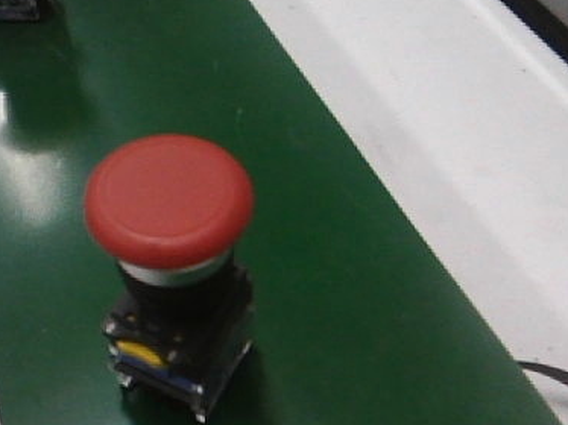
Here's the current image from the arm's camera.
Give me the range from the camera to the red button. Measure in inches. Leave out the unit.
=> 6.6
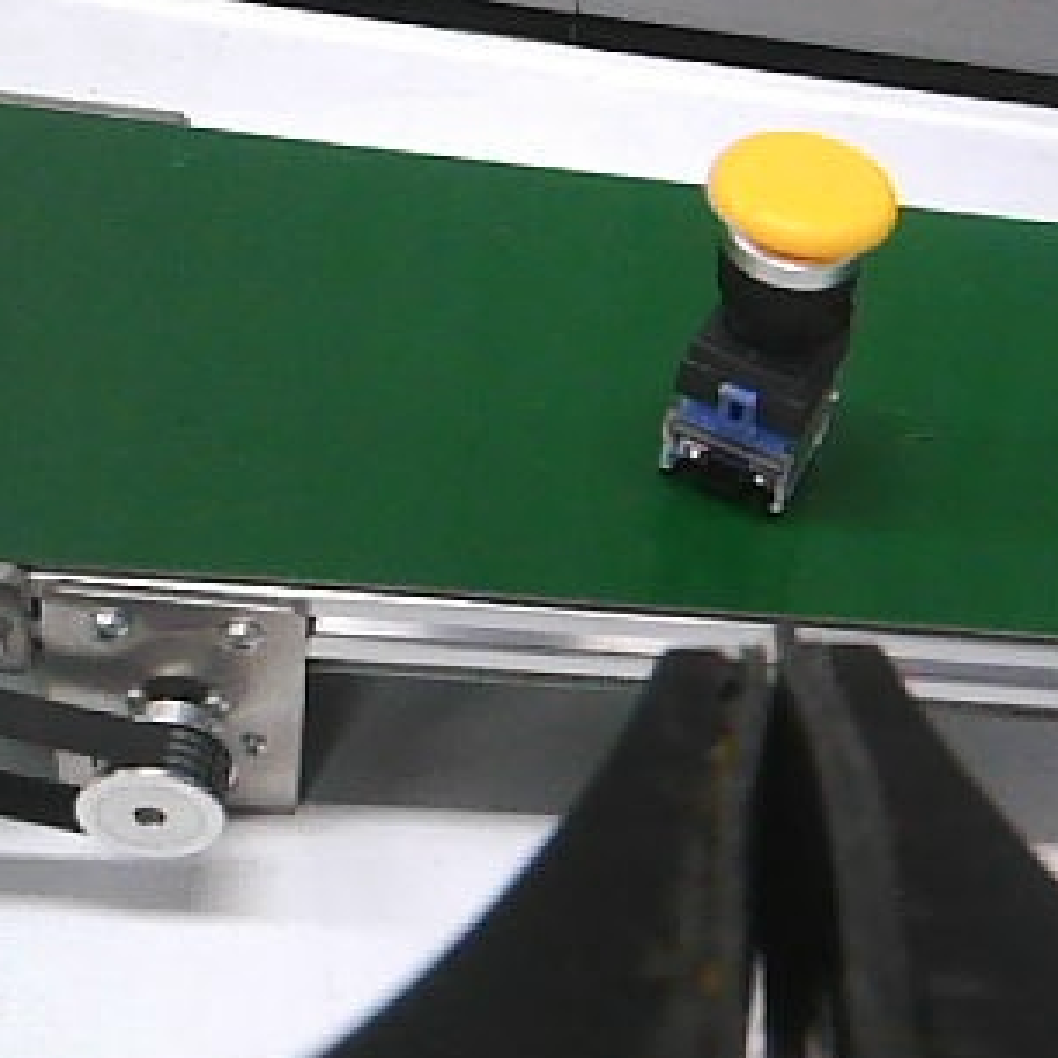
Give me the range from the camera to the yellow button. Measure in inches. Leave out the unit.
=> 12.9
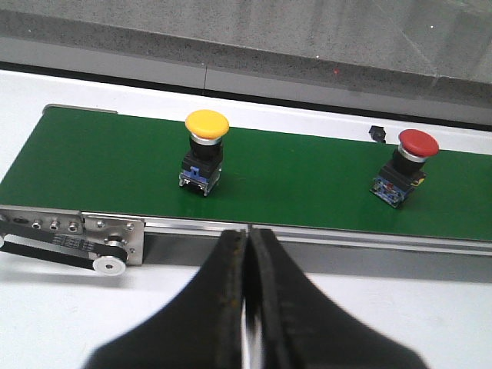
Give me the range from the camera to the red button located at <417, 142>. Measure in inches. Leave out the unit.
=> 14.2
